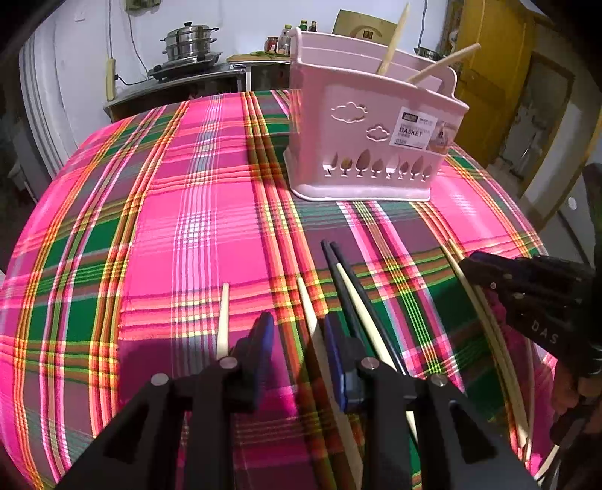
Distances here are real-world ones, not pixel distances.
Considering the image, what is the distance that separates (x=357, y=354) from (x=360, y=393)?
0.77 inches

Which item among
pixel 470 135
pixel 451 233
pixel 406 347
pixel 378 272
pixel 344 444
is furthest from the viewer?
pixel 470 135

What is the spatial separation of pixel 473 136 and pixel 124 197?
76.93 inches

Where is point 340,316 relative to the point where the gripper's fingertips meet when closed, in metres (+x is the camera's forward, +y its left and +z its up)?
(0.002, -0.025, 0.001)

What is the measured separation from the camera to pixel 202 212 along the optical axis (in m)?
0.174

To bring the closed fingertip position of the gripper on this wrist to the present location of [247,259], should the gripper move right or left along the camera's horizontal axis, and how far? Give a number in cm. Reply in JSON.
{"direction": "left", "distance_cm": 3.3}

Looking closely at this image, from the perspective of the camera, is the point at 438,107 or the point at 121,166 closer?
the point at 438,107

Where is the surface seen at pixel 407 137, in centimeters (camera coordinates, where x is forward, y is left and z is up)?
(14.9, -8.7, 9.6)

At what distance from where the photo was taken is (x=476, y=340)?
12.3cm

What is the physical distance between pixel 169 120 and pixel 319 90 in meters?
0.331

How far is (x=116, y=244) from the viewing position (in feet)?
0.488

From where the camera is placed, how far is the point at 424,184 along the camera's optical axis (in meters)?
0.194

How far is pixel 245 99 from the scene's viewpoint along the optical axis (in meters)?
0.368

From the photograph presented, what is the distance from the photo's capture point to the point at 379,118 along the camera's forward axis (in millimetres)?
136

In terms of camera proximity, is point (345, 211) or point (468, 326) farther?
point (345, 211)

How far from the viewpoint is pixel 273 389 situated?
0.106 metres

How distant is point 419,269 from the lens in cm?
15.6

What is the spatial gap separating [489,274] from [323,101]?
6.54 inches

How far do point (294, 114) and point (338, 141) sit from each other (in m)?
0.053

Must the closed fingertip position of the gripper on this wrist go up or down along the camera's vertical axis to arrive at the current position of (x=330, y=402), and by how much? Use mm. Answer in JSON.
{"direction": "down", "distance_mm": 40}

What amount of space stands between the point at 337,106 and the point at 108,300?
0.679 feet

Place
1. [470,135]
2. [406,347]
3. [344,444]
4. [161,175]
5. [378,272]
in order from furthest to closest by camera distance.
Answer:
1. [470,135]
2. [161,175]
3. [378,272]
4. [406,347]
5. [344,444]

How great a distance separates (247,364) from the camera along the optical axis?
0.256 feet

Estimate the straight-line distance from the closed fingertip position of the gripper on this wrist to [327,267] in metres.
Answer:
0.041

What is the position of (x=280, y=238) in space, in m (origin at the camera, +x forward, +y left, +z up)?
(0.163, 0.012, 0.014)

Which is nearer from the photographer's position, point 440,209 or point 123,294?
point 123,294

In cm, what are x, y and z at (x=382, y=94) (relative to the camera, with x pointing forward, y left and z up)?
(11.9, -5.7, 11.1)
